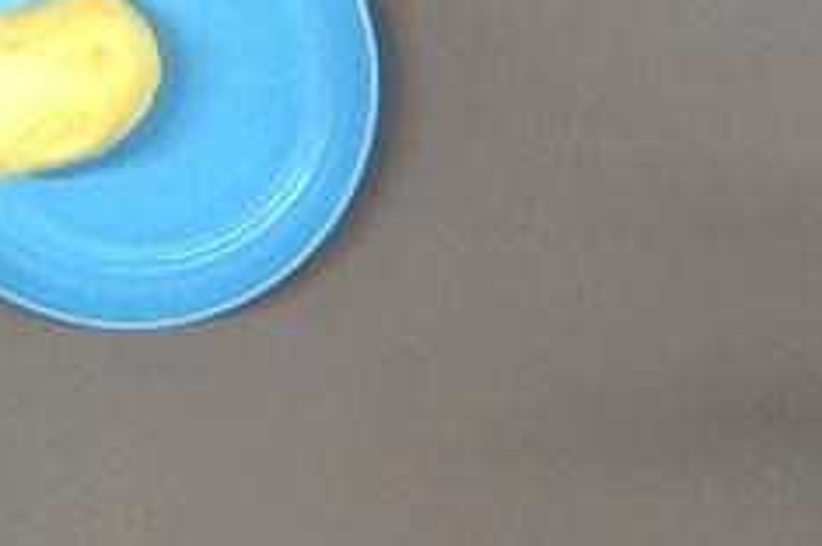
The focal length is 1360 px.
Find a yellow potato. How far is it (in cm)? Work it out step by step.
Location: (43, 85)
Opposite edges: (17, 12), (63, 163)
Size in pixels = √((63 - 17)² + (163 - 12)²) = 158 px
Physical size ≈ 5.7 cm
Distance = focal length · physical size / size in pixels = 1360 · 5.7 / 158 = 49.1 cm
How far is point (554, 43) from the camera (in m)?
0.547
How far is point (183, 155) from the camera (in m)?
0.546
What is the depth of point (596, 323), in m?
0.579
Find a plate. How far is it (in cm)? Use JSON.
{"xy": [201, 211], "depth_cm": 55.2}
